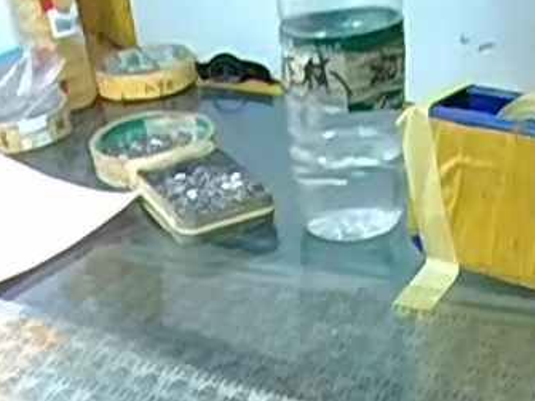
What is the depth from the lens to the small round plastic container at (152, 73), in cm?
79.0
